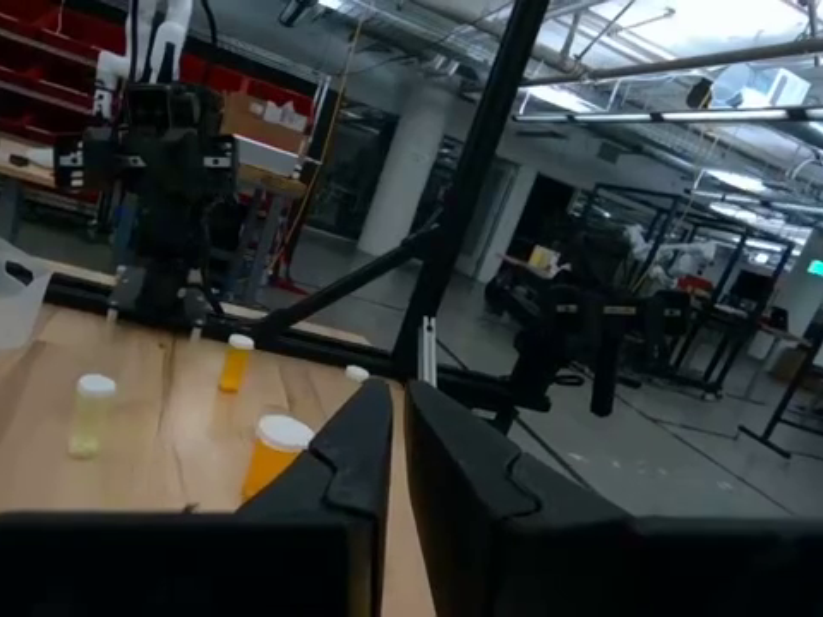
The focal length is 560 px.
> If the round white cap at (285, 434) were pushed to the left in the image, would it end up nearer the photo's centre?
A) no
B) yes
A
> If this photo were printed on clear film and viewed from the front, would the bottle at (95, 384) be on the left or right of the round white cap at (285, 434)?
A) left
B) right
A
